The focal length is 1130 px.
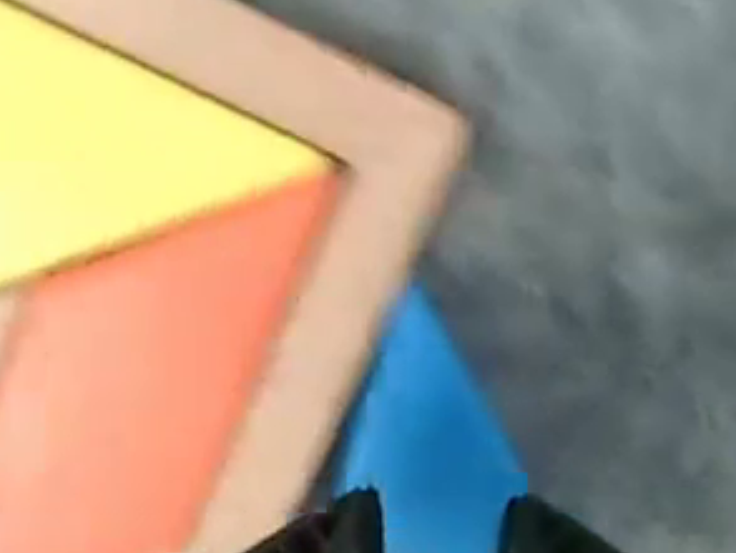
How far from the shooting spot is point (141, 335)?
0.129 meters

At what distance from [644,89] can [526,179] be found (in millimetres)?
17

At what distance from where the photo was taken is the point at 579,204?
135 mm

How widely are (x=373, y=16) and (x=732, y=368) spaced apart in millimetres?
61

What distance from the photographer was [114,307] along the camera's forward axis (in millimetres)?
128

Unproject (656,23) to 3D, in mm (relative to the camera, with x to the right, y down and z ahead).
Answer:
(33, -29, 130)

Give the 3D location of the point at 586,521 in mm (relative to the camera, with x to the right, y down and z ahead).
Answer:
(28, 32, 143)

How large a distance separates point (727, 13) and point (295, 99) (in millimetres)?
51

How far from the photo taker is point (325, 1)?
13.1 cm

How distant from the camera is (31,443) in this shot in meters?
0.131

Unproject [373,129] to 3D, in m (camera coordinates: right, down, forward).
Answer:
(0.001, -0.016, 0.125)

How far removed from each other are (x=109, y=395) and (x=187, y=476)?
0.042ft

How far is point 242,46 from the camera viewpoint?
12.3cm

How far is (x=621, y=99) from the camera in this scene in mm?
132

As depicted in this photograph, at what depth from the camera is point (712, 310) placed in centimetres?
13.7

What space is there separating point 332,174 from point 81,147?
27 millimetres

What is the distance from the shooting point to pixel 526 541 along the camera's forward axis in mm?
117

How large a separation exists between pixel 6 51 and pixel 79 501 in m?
0.050
